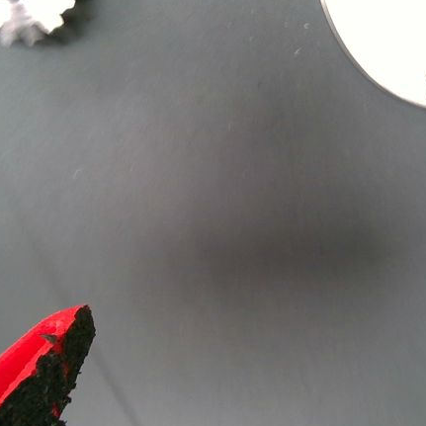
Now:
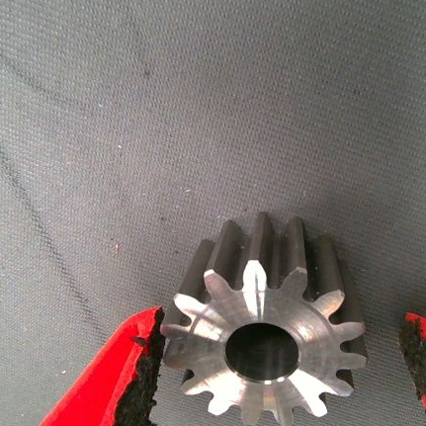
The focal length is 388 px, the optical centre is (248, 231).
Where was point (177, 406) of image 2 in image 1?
[5, 112]
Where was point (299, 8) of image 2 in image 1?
out of view
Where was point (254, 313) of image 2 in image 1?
out of view
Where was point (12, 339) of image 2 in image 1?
out of view
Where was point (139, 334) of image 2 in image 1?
on the gripper
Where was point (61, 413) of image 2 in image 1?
on the gripper
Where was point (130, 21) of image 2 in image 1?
out of view
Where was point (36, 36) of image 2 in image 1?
out of view
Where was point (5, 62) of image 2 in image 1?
out of view
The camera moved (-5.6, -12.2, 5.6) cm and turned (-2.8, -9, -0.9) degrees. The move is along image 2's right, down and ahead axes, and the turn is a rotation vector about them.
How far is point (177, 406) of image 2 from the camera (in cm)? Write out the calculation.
Same point in image 1: (5, 112)
Lens distortion: small
Corrected for the turn = (5, 112) rotated by (2.8, 9, 0.9) degrees = (82, 98)
Shift in y = 98 - 406 = -308 px
Pixels from centre = 98 - 231 = -133 px
Depth = (focal length * move down - pixels from centre * move ahead) / shift = (388 * (-12.2) - (-133) * 5.6) / (-308) = (-4733.6 - (-744.8)) / (-308) = -3988.8 / (-308) = 13.0 cm
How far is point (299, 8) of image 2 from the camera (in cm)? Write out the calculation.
Same point in image 1: out of view, so can't triangulate
Depth ≈ 7.7 cm
